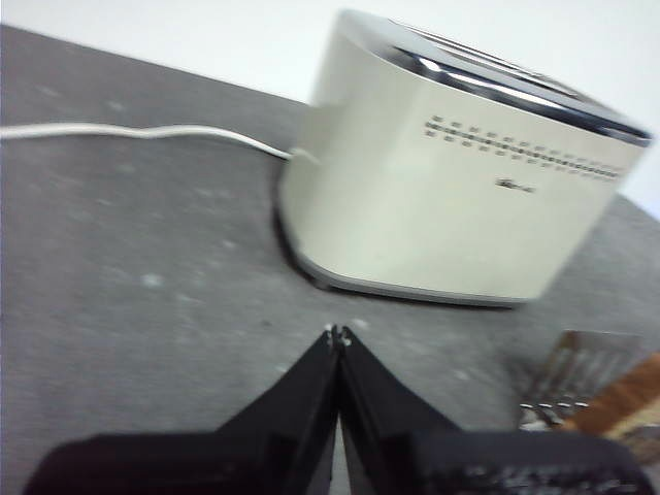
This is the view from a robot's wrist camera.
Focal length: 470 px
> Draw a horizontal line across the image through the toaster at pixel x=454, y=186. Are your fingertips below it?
yes
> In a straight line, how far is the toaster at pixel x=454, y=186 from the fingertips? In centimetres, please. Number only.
19.9
